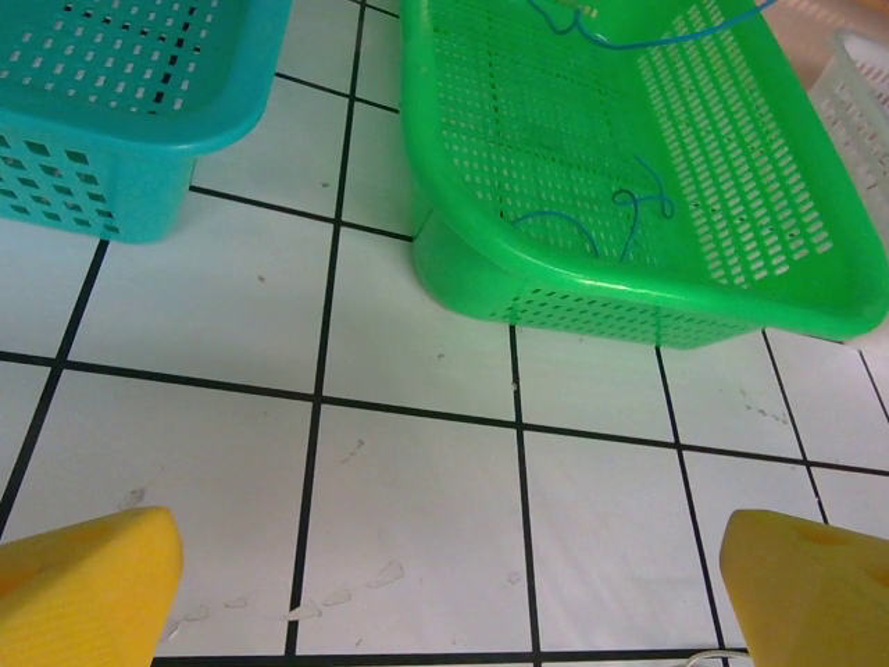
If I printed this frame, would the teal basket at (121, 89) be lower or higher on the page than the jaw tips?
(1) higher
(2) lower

1

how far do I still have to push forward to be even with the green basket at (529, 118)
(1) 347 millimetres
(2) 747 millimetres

1

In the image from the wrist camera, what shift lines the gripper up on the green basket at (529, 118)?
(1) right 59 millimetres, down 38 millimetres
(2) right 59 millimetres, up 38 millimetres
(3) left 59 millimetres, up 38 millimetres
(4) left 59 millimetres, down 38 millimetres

2

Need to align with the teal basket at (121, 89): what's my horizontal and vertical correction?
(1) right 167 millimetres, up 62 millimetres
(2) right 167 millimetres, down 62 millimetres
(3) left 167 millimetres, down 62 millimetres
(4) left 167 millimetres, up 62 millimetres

4

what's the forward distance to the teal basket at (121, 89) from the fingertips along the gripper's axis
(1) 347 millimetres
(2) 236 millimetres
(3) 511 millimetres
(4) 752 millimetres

2

